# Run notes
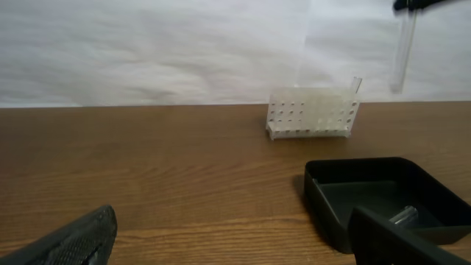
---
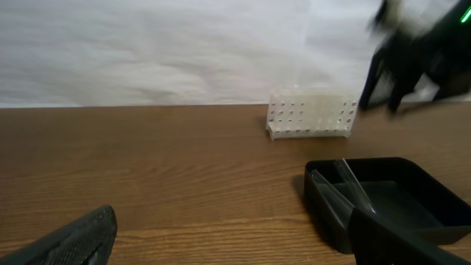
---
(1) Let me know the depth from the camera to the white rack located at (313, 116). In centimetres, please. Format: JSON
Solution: {"estimate_cm": 48.9}
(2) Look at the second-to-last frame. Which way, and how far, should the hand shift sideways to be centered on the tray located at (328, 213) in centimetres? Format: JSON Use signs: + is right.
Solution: {"right_cm": 11.1}
